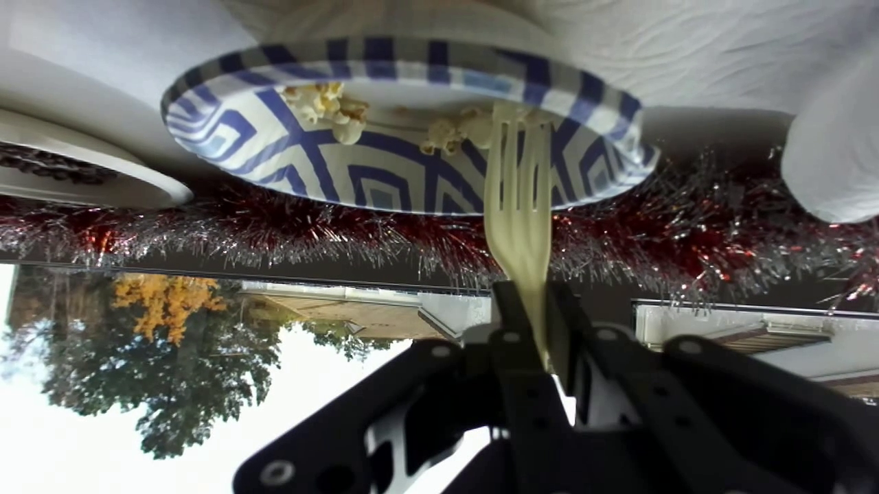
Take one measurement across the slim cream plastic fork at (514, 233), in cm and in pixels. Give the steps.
True size ≈ 2.3 cm
Opposite edges: (485, 233), (551, 233)
Size in pixels = 551 - 485 = 66 px
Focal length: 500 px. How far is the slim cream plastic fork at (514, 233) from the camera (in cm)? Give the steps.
Depth = focal length * true size / size in pixels = 500 * 2.3 / 66 = 17.4 cm
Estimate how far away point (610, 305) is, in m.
0.458
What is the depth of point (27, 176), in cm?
38.4
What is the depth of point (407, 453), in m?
0.106
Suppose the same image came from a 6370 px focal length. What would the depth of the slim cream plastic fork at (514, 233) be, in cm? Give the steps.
Depth = focal length * true size / size in pixels = 6370 * 2.3 / 66 = 222.0 cm
